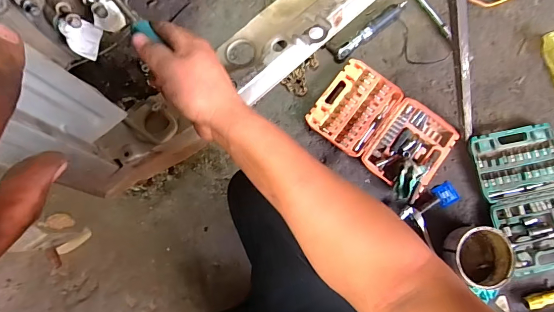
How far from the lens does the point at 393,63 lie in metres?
1.038

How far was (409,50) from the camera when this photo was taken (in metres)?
1.042

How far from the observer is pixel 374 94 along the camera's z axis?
100.5 centimetres

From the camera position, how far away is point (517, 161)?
92.3cm

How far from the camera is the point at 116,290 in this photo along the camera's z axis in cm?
97.7

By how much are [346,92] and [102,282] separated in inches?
33.49

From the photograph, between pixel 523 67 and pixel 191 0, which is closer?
pixel 523 67

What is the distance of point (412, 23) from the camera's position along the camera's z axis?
1.055 metres

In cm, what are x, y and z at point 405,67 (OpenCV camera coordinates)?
(39.4, -27.1, 102.7)

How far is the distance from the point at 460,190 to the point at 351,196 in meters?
0.768

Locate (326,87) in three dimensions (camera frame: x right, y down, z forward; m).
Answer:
(0.149, -0.205, 1.028)

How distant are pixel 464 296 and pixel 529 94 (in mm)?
966

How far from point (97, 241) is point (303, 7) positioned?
2.794ft

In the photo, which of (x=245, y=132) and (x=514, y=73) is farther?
(x=514, y=73)

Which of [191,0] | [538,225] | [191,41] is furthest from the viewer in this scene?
[191,0]

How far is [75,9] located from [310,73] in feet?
2.237

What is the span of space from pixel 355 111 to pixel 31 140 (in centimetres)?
78.7

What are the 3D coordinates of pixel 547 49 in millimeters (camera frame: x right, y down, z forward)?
(827, -326, 982)

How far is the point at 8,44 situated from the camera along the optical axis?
0.574 feet

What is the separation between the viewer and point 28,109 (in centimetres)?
38.4

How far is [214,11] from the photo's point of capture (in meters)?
1.145

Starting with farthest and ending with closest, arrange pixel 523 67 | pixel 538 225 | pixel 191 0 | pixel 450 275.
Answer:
pixel 191 0
pixel 523 67
pixel 538 225
pixel 450 275

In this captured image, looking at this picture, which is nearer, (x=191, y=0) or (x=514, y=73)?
(x=514, y=73)
